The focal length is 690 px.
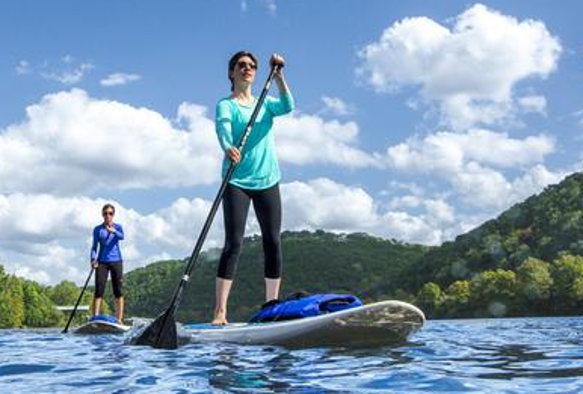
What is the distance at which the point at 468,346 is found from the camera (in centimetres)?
810

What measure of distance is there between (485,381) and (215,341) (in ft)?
13.4

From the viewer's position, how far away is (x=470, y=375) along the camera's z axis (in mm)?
4839

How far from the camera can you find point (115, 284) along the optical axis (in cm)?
1475

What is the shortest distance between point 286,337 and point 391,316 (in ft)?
3.55

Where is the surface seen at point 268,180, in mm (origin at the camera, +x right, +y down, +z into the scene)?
(-306, -202, 8397)

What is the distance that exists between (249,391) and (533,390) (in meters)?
1.61

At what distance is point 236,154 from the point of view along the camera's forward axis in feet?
25.5

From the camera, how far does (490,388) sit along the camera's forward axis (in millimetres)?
4150

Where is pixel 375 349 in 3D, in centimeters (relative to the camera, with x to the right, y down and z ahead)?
(80, 150, 687)

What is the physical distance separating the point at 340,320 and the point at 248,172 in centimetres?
238

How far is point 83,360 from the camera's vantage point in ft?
22.6

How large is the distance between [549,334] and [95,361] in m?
7.89

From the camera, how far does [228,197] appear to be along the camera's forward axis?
319 inches

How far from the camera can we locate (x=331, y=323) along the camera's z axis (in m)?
6.75

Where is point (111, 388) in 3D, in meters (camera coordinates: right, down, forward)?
(-1.18, 1.25, 4.40)

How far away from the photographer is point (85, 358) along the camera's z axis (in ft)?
23.3
